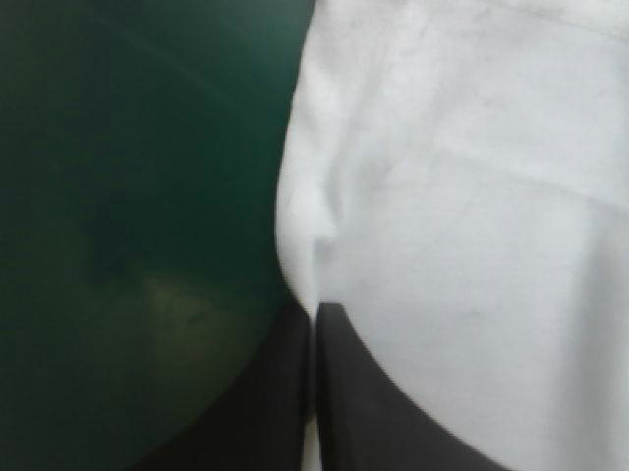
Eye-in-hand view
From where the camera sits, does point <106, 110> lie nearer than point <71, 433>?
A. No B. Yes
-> B
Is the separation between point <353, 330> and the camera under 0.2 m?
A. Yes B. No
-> A
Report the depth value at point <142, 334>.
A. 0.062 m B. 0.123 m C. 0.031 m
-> B
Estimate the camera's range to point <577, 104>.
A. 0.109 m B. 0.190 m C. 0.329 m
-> A
